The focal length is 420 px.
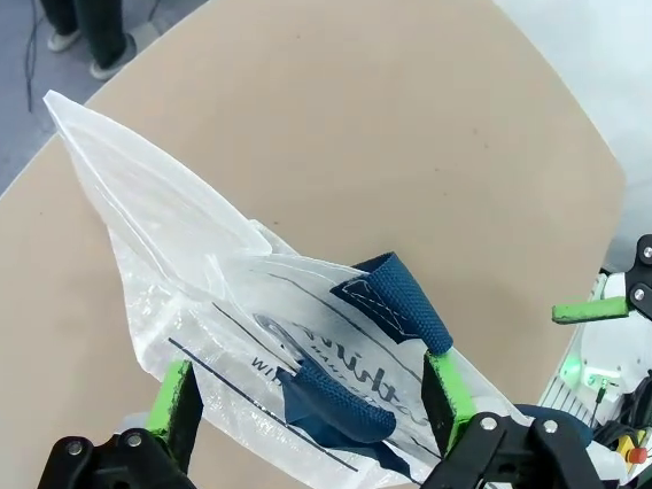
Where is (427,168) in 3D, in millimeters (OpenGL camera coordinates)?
(109, 82, -436)

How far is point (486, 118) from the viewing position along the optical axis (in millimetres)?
474

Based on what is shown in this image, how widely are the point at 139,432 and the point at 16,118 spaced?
4.742 feet

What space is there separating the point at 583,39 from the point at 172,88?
102.7cm

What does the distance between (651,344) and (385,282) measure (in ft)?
2.240

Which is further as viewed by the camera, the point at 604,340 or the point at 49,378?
the point at 604,340

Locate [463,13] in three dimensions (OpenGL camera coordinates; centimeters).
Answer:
(18.7, 31.6, -48.7)

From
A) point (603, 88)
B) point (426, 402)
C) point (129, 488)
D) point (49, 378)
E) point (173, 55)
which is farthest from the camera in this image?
point (603, 88)

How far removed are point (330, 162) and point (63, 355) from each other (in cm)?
30.4

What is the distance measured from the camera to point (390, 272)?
14.3 cm

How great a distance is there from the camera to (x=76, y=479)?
2.93 inches

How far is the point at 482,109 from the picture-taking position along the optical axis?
1.555ft

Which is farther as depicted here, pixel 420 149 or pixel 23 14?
pixel 23 14

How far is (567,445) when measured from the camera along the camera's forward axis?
0.082 metres

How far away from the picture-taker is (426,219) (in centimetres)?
42.7

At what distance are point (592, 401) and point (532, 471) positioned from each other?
0.801 metres

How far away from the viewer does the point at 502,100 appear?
489 millimetres

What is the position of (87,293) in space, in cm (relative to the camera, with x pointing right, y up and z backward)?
(-20.3, -4.1, -31.4)

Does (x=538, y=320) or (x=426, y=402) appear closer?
(x=426, y=402)

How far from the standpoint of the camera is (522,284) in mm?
466

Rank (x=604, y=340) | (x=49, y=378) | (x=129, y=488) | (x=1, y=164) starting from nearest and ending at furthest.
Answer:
(x=129, y=488) < (x=49, y=378) < (x=604, y=340) < (x=1, y=164)

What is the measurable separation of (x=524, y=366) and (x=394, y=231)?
241 mm

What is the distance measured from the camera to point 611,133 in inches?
39.27
